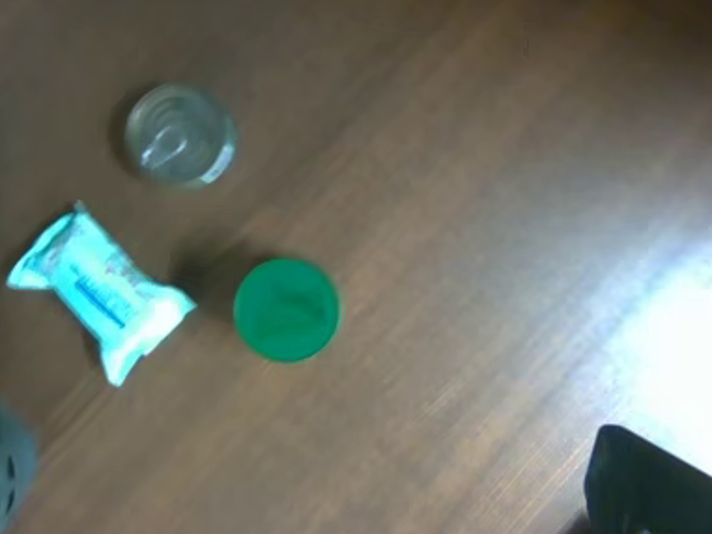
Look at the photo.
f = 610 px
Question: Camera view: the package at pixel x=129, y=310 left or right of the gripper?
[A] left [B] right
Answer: A

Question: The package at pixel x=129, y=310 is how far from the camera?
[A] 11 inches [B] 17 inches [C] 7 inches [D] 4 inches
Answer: B

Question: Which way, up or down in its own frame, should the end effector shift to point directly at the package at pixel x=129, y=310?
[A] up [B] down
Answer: B

